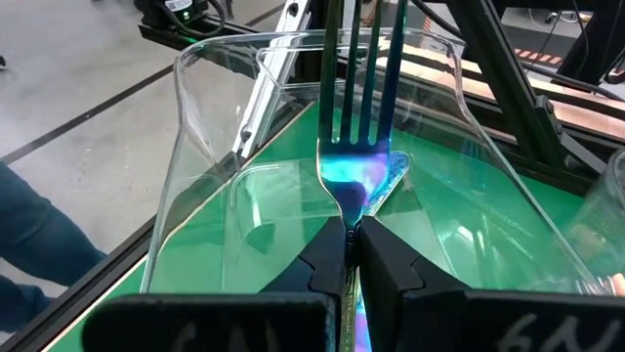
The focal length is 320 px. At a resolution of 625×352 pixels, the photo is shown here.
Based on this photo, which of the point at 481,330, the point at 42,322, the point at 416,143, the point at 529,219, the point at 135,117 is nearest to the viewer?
the point at 481,330

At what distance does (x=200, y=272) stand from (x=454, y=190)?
19.9 centimetres

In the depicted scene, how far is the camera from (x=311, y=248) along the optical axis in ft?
0.26

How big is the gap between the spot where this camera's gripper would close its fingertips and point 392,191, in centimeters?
14.0

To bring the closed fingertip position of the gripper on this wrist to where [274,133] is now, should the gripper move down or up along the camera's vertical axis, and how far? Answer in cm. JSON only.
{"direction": "up", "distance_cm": 5.8}

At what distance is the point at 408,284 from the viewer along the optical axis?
63mm

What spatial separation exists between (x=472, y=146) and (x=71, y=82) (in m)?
2.17

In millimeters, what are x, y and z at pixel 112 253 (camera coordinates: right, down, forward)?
(-138, 52, 213)

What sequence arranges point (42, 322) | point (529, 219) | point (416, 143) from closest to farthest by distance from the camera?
point (42, 322)
point (529, 219)
point (416, 143)

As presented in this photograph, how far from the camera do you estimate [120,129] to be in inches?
58.69

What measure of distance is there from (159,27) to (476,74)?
391 mm

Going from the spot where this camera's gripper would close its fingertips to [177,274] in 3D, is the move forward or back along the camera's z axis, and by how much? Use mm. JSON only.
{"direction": "forward", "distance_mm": 95}

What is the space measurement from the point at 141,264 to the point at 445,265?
20.2 cm

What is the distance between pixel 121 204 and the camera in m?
1.18

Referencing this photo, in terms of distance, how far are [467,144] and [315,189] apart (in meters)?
0.14

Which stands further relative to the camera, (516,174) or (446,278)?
(516,174)

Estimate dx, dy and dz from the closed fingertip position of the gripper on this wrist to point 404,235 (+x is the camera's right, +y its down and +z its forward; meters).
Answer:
(0.052, 0.022, 0.111)

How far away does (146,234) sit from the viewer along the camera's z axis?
0.739 feet

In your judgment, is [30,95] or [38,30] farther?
[38,30]

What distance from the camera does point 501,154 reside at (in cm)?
26.5

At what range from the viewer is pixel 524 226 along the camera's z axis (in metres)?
0.23

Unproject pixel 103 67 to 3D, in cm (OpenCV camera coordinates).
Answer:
(-127.0, -65.1, 187.2)

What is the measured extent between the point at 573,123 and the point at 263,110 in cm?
28.3

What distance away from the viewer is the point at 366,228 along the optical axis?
94 mm

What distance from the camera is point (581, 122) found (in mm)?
304

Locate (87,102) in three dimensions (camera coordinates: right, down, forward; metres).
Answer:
(-1.189, -0.389, 1.633)

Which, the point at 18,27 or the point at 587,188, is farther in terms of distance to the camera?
the point at 18,27
